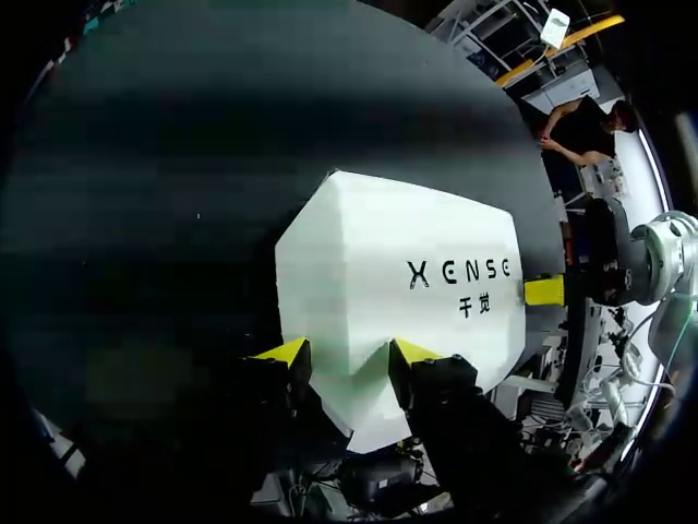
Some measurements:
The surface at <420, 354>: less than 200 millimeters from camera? Yes.
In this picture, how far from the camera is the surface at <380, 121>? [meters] It's about 0.187 meters away.
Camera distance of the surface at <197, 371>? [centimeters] 10.2 centimeters.
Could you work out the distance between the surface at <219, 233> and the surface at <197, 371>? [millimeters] It comes to 85 millimeters.
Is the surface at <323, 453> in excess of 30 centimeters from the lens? No.
